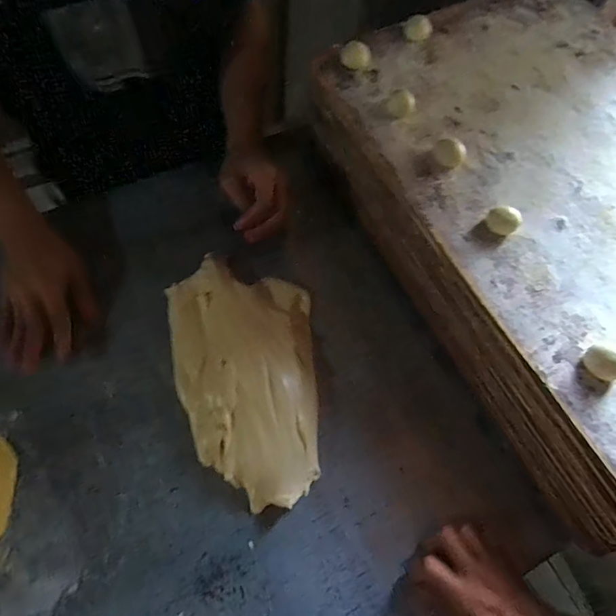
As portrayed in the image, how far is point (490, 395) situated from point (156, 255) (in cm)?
44.5

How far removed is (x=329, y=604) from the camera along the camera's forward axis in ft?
1.430

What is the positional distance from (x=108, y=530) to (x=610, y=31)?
916 mm

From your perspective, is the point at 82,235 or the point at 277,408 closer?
the point at 277,408

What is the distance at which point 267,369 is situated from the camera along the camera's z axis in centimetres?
48.7

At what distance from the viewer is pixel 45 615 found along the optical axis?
1.354 feet

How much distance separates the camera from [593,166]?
52.5 centimetres

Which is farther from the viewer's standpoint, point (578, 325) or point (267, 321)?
point (267, 321)

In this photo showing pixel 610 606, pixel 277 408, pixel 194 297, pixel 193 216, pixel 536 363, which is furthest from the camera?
pixel 610 606

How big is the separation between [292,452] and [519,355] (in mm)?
244

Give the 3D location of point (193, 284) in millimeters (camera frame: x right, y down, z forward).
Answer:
(-137, -28, 538)

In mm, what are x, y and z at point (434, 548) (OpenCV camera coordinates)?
(122, 231, 433)

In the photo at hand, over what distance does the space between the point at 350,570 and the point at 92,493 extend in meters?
0.273

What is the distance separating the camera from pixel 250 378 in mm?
483

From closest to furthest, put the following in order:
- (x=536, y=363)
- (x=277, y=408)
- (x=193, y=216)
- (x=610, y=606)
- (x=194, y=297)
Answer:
(x=536, y=363) < (x=277, y=408) < (x=194, y=297) < (x=193, y=216) < (x=610, y=606)

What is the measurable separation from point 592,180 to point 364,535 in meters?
0.469

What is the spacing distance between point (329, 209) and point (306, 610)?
46.3 cm

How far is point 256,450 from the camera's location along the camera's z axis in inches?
18.21

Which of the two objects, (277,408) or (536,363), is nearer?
(536,363)

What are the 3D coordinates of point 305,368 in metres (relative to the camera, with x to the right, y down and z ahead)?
(-0.003, 0.069, 0.519)

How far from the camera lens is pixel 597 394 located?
1.349ft

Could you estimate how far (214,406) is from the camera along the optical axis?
480 mm

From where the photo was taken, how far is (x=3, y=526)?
43.8 cm
